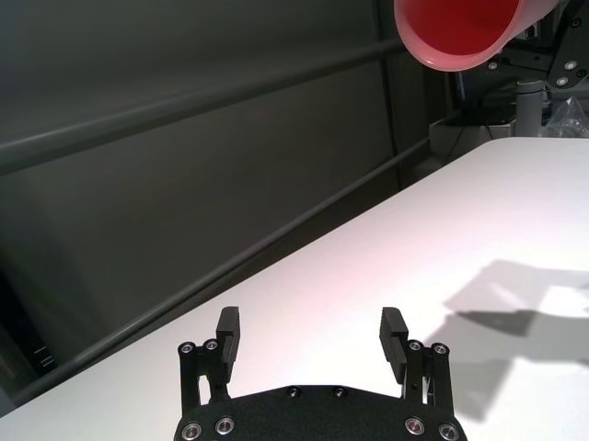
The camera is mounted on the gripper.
Report the depth value at the point at (451, 166). Answer: approximately 70 centimeters
How far is the point at (390, 96) from where the picture was taken? Answer: approximately 145 centimeters
In three-dimensional space, how far apart are the point at (96, 57) and the point at (390, 96)? Answer: approximately 108 centimeters
closer to camera: the point at (96, 57) or the point at (142, 283)? Answer: the point at (96, 57)
